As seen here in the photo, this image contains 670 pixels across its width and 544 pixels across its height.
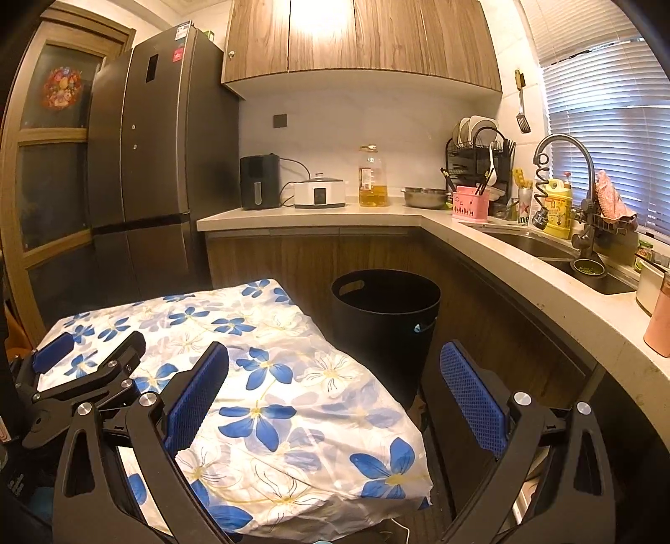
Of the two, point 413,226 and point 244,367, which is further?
point 413,226

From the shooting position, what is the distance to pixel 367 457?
0.800 feet

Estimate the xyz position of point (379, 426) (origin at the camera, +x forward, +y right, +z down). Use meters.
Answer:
(0.282, 0.058, 0.192)

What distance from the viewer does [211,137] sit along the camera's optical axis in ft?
3.492

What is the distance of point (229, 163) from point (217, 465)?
1480 millimetres

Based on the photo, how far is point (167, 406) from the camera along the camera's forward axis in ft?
0.228

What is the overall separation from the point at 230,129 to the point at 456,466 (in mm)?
1814

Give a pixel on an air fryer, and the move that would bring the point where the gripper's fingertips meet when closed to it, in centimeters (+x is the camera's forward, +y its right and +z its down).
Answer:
[260, 182], offset (111.9, -37.9, -51.0)

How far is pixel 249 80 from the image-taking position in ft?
3.321

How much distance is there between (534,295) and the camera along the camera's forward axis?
1.049 ft

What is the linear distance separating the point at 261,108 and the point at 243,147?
282mm

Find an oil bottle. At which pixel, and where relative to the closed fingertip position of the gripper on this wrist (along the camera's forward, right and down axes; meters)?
[373,178], offset (1.148, 0.208, -0.535)

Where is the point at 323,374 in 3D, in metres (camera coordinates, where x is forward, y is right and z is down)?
(0.381, -0.016, 0.155)

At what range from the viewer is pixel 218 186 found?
121.9cm

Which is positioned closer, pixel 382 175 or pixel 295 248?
pixel 295 248

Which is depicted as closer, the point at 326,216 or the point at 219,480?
the point at 219,480

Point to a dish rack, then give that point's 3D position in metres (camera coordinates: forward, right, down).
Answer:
[478, 159], at (1.164, 0.797, -0.630)

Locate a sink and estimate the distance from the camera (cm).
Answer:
(545, 251), 70.4 cm

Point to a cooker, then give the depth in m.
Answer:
(320, 193), 1.213 m

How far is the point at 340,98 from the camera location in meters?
1.316

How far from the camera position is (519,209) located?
0.939 metres

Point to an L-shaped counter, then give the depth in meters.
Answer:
(314, 214), 1.019 meters

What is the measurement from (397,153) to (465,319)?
1.166 meters
